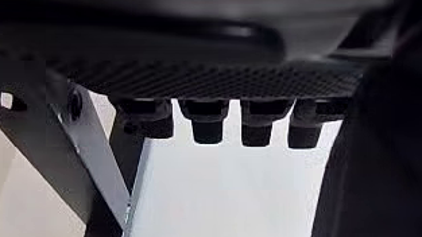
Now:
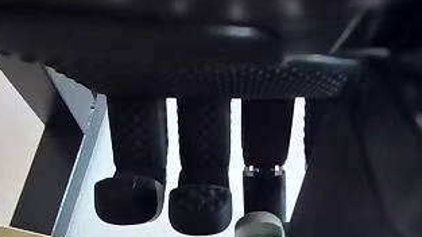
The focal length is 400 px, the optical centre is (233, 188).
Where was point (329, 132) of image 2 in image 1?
on the gripper
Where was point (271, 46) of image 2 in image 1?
on the gripper
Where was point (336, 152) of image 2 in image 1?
on the gripper
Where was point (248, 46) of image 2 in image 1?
on the gripper
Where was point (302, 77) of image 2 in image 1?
on the gripper
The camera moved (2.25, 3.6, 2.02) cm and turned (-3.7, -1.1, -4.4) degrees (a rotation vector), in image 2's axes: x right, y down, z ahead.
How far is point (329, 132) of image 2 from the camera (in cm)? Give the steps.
Match in image 1: it moves with the camera, so can't triangulate
Estimated depth ≈ 5.7 cm
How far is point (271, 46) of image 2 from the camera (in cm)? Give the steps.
Match in image 1: it moves with the camera, so can't triangulate
Estimated depth ≈ 5.3 cm
